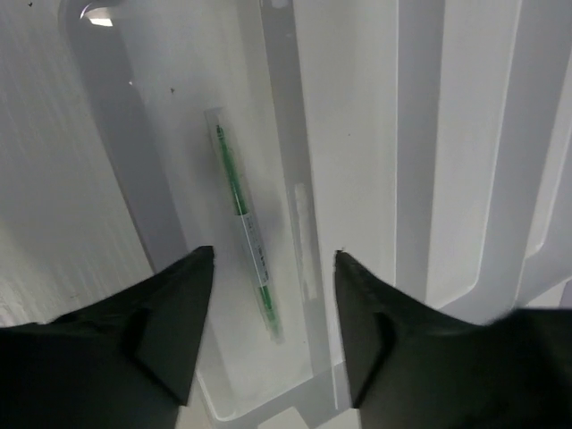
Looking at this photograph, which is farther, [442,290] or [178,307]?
[442,290]

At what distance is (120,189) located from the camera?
0.159 m

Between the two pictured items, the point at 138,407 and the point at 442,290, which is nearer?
the point at 138,407

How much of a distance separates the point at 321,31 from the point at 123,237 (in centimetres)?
13.8

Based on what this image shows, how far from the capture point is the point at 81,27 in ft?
0.418

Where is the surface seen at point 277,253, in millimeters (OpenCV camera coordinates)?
(-5, 21, 209)

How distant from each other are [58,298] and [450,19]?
0.256 meters

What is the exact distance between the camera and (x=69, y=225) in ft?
0.506

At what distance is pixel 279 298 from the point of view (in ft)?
0.729

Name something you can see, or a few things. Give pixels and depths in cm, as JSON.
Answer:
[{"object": "green pen", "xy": [243, 223], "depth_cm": 19.0}]

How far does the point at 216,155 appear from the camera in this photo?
17.0 cm

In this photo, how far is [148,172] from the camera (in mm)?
157

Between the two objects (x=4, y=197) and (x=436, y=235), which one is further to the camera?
(x=436, y=235)

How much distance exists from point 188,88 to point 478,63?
18.7 cm

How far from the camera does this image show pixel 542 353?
0.033 m

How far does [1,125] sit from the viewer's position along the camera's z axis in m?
0.131

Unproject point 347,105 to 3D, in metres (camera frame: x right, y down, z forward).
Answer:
(0.034, -0.062, 0.192)

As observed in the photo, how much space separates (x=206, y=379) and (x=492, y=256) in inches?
10.09
